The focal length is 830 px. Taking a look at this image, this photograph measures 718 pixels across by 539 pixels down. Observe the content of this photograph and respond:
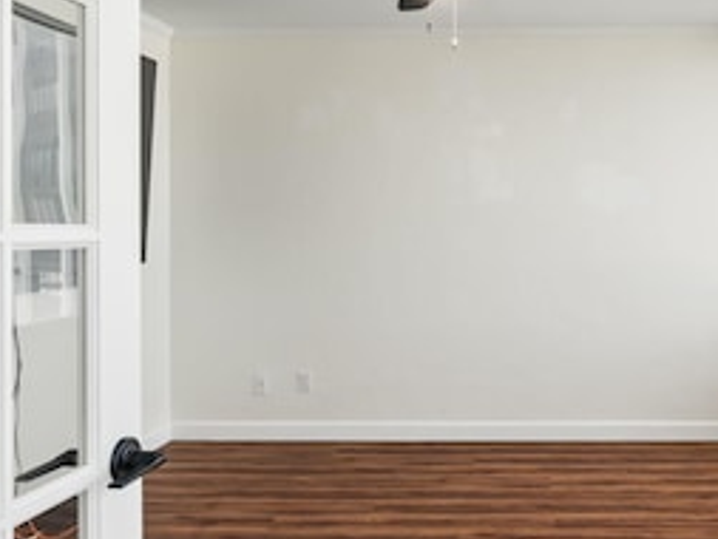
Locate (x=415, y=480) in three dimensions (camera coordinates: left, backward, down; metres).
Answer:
(-0.31, -4.27, 1.05)

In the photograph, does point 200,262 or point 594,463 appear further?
point 200,262

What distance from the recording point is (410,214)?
16.3ft

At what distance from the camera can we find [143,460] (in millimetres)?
1369

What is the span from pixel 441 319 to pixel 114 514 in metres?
3.72

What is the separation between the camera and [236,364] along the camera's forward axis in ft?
17.3

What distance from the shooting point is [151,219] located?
505 cm

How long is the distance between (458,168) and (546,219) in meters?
0.60

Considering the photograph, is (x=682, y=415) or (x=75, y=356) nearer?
(x=75, y=356)

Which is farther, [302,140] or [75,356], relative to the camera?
[302,140]

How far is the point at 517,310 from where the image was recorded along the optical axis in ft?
15.9

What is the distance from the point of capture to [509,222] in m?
4.84

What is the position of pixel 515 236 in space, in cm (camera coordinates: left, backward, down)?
(-94, -483, -19)

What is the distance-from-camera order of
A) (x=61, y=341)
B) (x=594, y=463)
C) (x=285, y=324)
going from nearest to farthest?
1. (x=61, y=341)
2. (x=594, y=463)
3. (x=285, y=324)

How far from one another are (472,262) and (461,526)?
176 cm

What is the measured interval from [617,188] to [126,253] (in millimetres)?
3827

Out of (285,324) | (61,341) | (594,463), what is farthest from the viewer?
(285,324)

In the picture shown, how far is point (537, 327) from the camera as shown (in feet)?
15.9

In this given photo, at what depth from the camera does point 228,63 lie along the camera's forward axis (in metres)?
5.16

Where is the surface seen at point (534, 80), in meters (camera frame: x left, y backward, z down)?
(-1.04, -4.74, -1.11)

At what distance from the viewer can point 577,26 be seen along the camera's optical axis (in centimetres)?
463

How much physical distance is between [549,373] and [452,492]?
3.70 ft

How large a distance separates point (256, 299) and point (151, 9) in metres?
1.72
